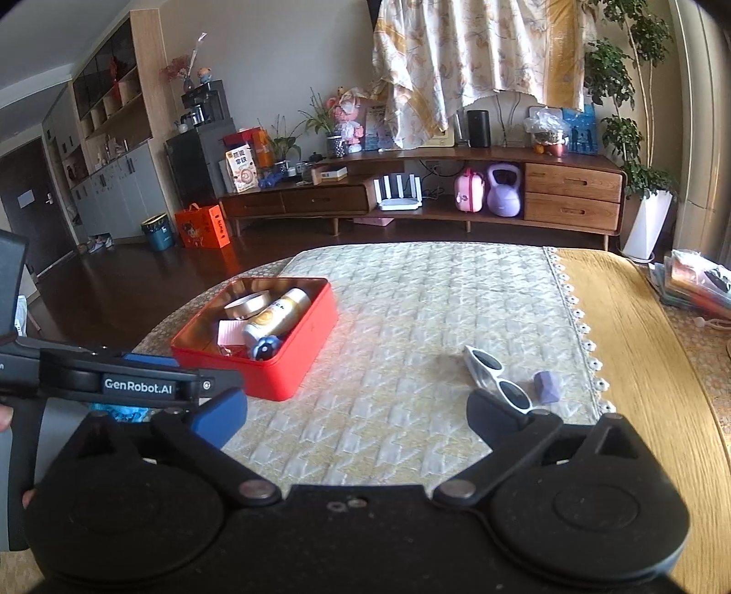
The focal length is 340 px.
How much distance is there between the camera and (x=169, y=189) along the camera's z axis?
245.2 centimetres

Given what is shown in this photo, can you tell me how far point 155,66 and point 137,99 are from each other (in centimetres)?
32.3

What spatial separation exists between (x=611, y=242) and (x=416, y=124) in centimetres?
120.8

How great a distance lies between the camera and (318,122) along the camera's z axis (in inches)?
70.18

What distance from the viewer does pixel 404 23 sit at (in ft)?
4.228

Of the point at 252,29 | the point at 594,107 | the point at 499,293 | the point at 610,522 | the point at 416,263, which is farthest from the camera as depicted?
the point at 252,29

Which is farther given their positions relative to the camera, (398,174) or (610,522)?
(398,174)

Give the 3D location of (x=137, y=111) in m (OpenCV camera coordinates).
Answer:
(-2.066, -1.867, 2.262)

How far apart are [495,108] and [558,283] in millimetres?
1510

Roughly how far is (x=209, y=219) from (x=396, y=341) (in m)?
2.129

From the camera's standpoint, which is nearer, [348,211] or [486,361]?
[486,361]

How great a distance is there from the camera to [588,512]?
0.042m

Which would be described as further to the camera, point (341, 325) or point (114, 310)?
point (114, 310)

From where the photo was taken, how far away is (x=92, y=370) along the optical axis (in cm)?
11.7

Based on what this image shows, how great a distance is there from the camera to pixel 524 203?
1.430 m

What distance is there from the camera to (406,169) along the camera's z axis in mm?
1782

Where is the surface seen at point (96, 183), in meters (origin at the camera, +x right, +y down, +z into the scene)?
(-3.030, -1.476, 2.851)

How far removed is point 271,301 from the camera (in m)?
0.529

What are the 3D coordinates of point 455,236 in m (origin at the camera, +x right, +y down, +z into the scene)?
(0.528, -0.410, 1.774)

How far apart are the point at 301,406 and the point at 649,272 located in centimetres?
64.2

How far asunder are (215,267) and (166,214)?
3.483 ft

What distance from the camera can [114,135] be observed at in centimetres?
264.1

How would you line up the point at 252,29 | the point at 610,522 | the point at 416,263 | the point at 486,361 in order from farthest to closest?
the point at 252,29
the point at 416,263
the point at 486,361
the point at 610,522
